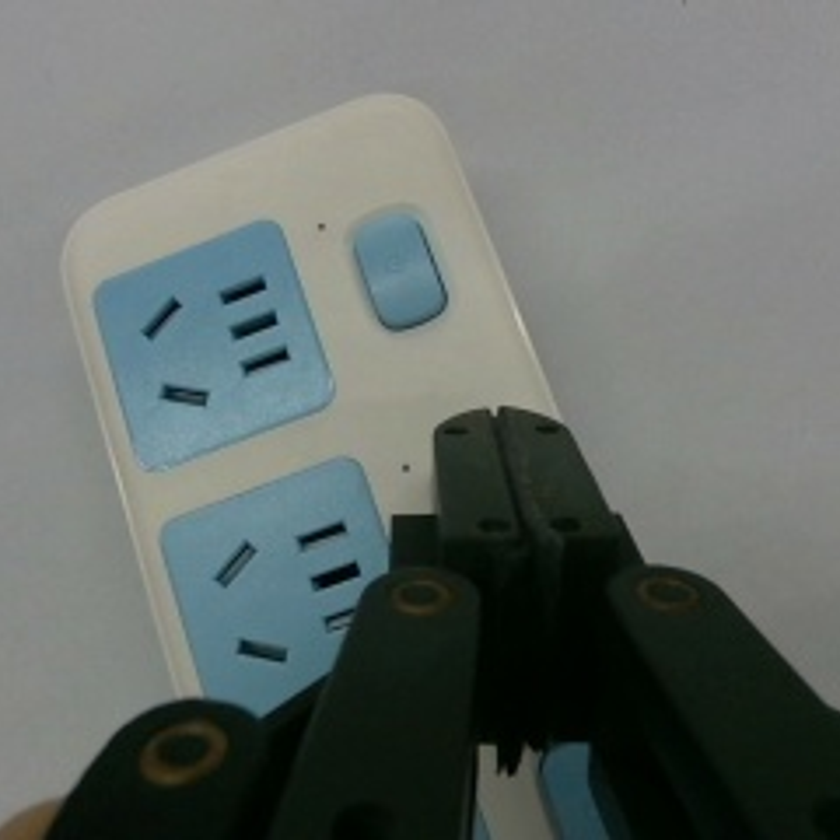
How wide does the hand have to open to take the blue rounded rocker switch at (x=393, y=260)?
Answer: 0.4 inches
Report the longest visible dimension of the blue rounded rocker switch at (x=393, y=260).
Answer: 0.7 inches
How far does the blue rounded rocker switch at (x=393, y=260) lie from the point of view of this shot?
Answer: 4.7 inches
Quick one: depth of the power strip at (x=295, y=323)?
Answer: 4.8 inches
